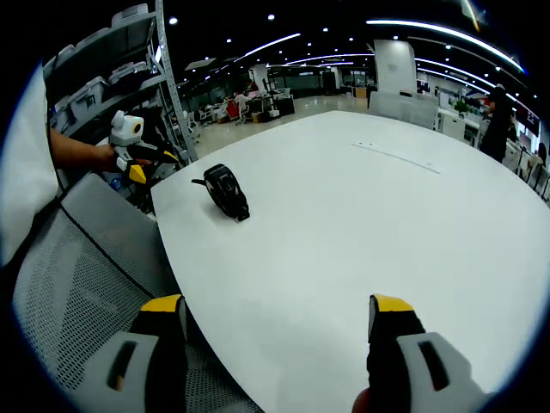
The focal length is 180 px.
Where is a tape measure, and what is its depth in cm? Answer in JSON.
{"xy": [227, 191], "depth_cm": 30.0}
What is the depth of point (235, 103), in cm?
444.8
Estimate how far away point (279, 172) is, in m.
0.434
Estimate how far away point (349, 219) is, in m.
0.275
